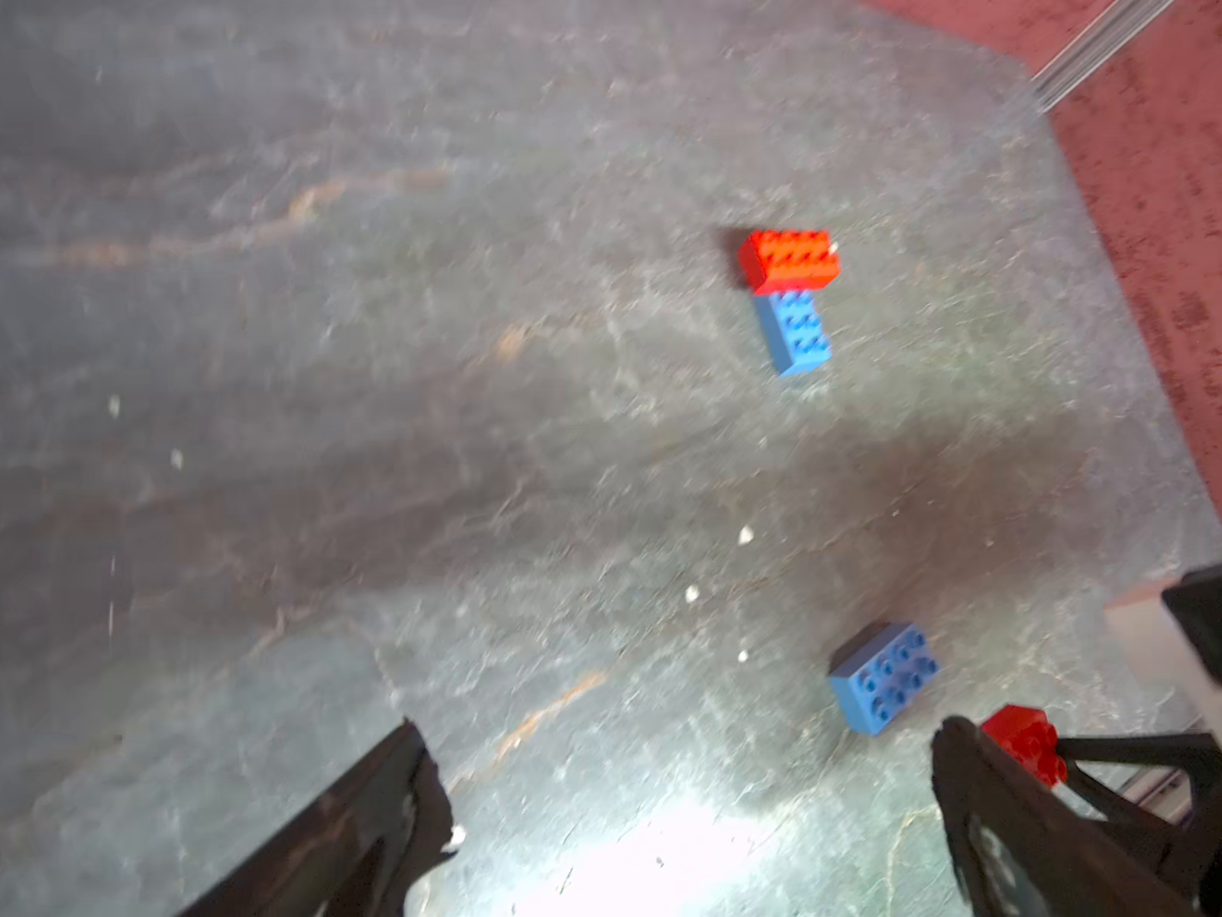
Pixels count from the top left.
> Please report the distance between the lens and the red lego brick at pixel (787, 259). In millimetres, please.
Measured from the camera, the red lego brick at pixel (787, 259) is 332 mm away.
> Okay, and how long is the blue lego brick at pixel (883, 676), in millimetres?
The estimate for the length of the blue lego brick at pixel (883, 676) is 64 mm.
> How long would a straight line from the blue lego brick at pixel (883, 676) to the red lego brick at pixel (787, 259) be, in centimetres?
Measured in 3D, the distance from the blue lego brick at pixel (883, 676) to the red lego brick at pixel (787, 259) is 24.4 cm.
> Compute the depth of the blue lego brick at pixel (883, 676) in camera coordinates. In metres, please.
The distance from the camera to the blue lego brick at pixel (883, 676) is 0.295 m.
